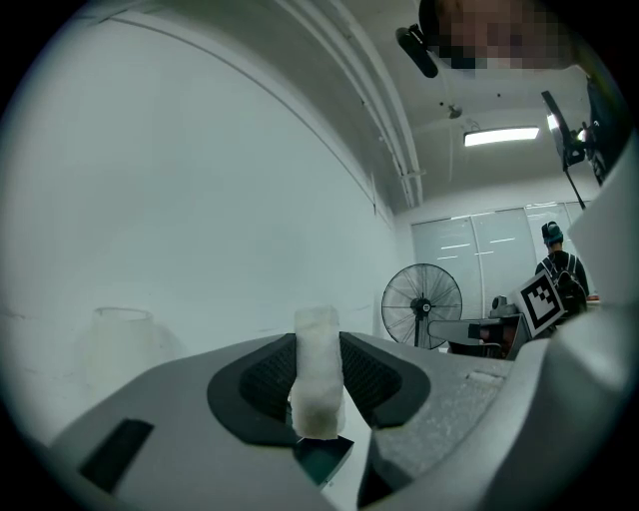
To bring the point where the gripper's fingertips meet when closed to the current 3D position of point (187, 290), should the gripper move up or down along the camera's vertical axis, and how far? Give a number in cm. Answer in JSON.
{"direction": "down", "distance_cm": 3.3}

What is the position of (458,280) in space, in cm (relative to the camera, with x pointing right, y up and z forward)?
(235.2, -42.5, 200.5)

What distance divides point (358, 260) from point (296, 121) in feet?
3.425

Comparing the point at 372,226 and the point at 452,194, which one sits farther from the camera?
the point at 452,194

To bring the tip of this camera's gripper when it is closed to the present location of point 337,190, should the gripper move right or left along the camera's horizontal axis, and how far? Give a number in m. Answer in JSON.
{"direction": "right", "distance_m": 0.117}

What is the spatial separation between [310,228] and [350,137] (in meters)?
1.739

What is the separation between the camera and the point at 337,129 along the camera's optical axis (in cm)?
134.2

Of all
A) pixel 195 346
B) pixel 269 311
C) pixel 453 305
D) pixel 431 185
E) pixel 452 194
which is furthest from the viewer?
pixel 431 185

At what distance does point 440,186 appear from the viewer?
2430mm

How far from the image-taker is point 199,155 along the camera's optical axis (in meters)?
0.330

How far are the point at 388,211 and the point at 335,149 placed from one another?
1.871 metres

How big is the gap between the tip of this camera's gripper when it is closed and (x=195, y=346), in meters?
0.405

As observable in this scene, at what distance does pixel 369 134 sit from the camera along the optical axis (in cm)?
203.2

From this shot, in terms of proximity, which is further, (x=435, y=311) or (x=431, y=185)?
(x=431, y=185)

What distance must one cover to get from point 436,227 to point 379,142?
6.117 ft

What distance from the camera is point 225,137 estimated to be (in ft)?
1.298

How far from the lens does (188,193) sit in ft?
1.025

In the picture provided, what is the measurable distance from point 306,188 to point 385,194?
2.499 metres

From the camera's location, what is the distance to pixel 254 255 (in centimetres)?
46.4

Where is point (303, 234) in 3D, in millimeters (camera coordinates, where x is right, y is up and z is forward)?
(-78, 99, 664)

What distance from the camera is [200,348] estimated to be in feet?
0.940

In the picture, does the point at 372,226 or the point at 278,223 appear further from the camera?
the point at 372,226

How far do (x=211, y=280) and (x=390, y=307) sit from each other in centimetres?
139.9

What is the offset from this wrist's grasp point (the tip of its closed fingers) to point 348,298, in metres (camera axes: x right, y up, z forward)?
(0.173, -0.220, 0.814)

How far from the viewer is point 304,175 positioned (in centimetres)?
72.5

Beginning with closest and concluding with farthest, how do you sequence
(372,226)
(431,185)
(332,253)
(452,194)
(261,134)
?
(261,134) < (332,253) < (372,226) < (452,194) < (431,185)

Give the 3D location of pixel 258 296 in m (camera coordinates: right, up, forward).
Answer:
(-0.199, -0.132, 0.453)
